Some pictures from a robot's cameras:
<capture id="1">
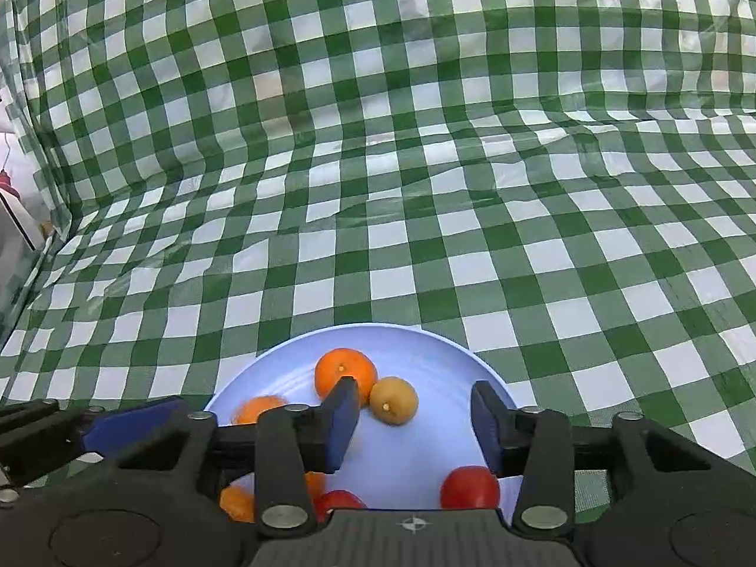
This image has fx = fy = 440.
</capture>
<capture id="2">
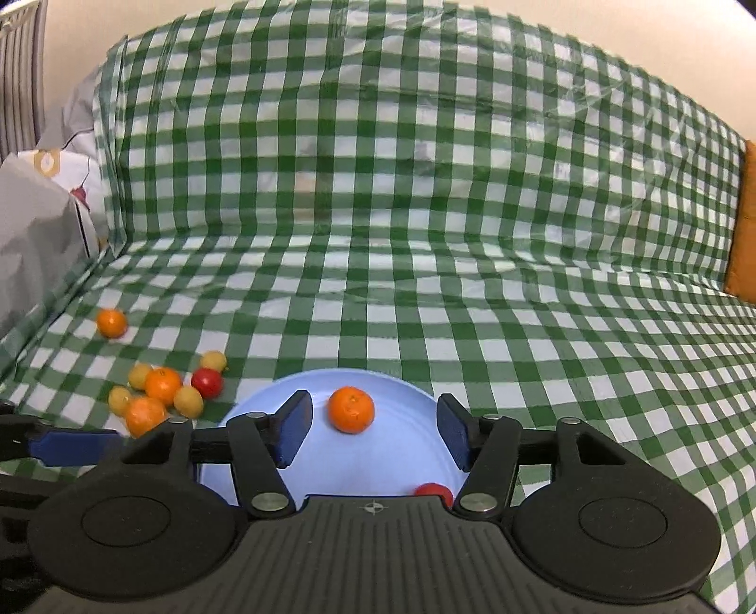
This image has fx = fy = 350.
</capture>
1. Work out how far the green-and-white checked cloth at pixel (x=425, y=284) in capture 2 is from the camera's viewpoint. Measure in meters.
Approximately 0.449 meters.
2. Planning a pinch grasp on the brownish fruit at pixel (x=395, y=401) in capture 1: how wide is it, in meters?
Approximately 0.028 meters.
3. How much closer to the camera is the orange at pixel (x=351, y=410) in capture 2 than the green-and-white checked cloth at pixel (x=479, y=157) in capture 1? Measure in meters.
0.162 meters.
